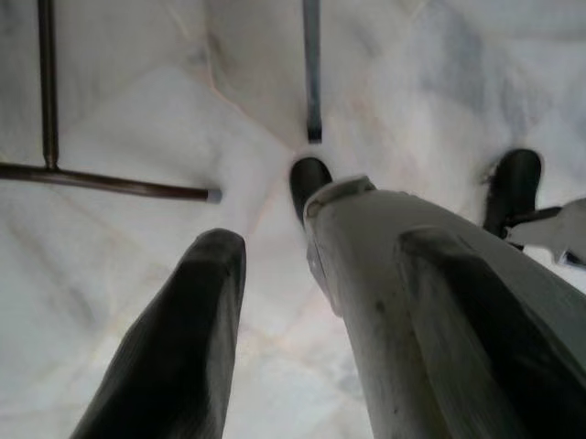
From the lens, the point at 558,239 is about 47.5 cm away.
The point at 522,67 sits 59.9 cm from the camera.
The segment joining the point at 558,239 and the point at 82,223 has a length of 71.1 cm.
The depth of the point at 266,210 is 62.2 cm.
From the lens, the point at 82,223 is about 62.3 cm away.
